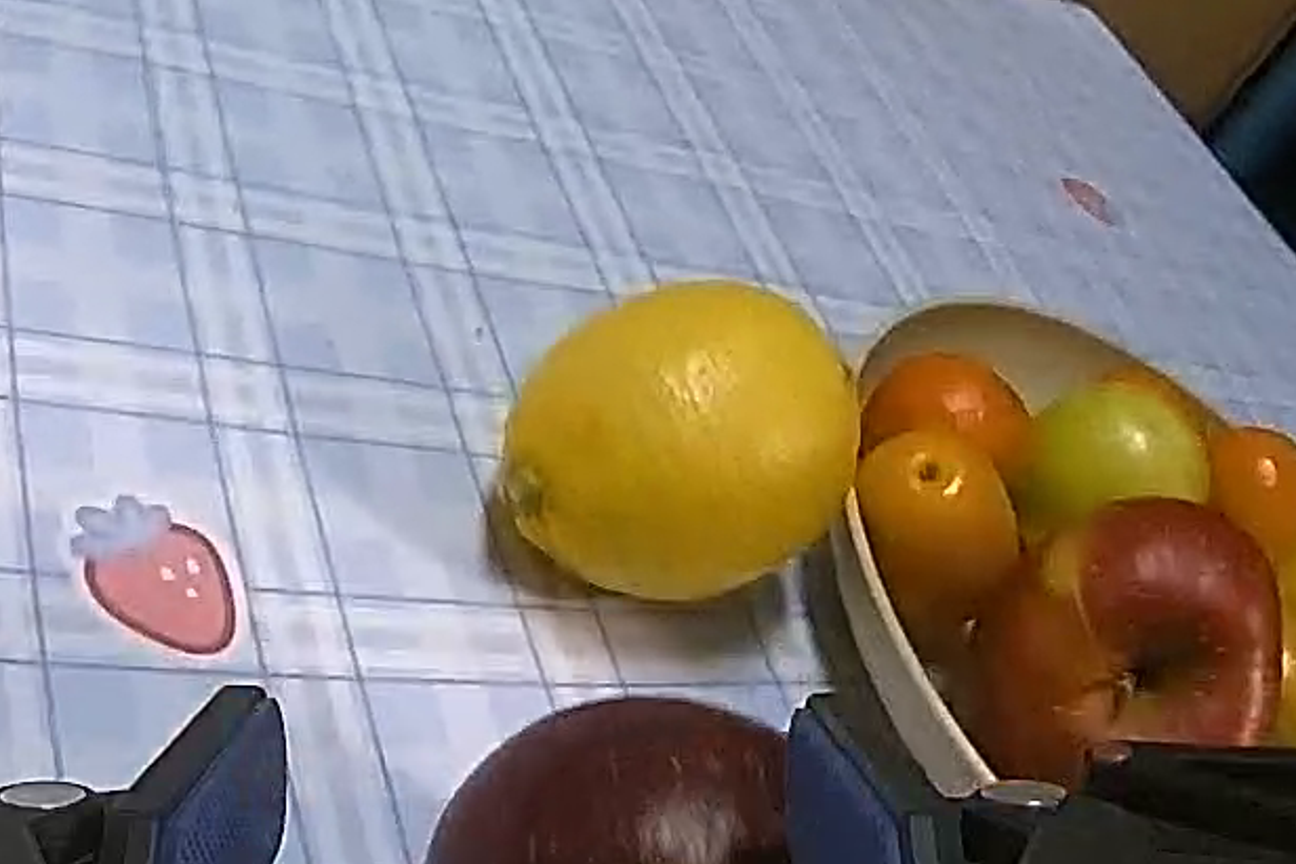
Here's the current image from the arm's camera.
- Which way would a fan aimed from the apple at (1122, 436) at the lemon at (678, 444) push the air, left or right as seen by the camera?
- left
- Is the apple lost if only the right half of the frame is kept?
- no
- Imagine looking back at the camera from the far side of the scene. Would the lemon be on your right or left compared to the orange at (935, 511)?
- right
